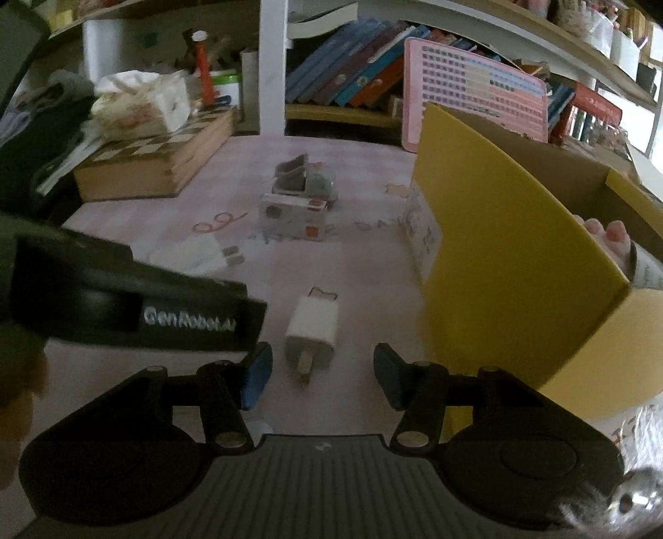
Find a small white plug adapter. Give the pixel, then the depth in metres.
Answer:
(310, 331), 0.152 metres

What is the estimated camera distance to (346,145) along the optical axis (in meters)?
0.46

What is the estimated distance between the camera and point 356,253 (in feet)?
0.81

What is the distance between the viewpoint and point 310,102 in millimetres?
523

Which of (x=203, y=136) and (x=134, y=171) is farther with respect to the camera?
(x=203, y=136)

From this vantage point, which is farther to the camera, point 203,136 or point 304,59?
point 304,59

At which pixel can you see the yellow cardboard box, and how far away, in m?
(497, 257), 0.119 m

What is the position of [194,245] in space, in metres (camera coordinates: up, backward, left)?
(0.021, -0.198, 0.086)

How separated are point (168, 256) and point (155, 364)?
72mm

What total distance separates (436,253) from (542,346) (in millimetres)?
116

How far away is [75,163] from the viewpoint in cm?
30.2

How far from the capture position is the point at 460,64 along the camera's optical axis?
16.27 inches

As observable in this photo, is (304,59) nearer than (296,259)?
No

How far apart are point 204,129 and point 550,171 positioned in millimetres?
405

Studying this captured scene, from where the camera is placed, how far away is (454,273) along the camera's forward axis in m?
0.16

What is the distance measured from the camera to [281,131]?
1.576 feet

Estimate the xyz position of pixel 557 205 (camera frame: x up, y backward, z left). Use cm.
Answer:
(2.4, -7.9, -7.9)

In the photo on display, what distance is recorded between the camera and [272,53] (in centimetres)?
38.6

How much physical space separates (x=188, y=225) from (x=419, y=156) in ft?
0.69
